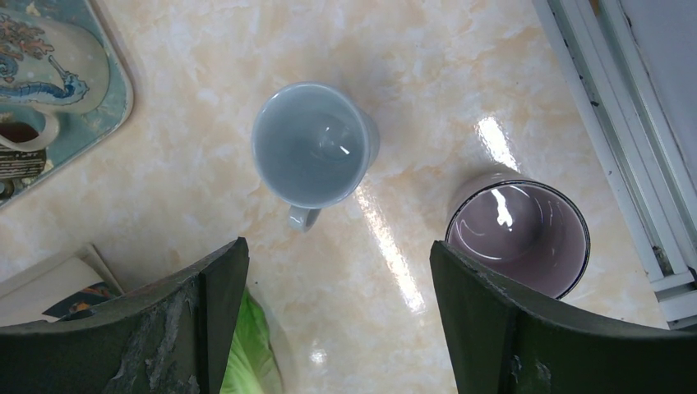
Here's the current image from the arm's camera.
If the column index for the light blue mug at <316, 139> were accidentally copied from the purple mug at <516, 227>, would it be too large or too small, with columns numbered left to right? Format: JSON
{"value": "too large"}

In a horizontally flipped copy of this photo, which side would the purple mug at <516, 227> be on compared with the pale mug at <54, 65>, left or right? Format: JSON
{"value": "left"}

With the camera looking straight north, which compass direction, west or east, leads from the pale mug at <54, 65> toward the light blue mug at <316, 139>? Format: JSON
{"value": "east"}

